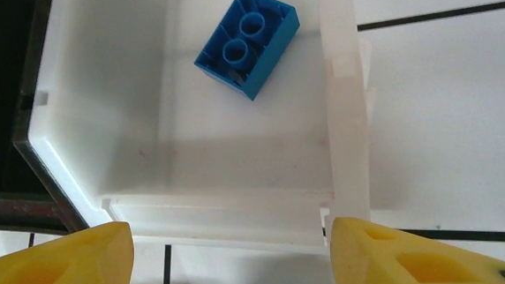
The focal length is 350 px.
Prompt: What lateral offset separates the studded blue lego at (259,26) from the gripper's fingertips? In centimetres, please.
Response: Right 1.7 cm

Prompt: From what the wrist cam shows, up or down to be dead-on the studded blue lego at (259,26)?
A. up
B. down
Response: A

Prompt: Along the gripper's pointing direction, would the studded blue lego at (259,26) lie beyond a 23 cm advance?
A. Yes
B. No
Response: B

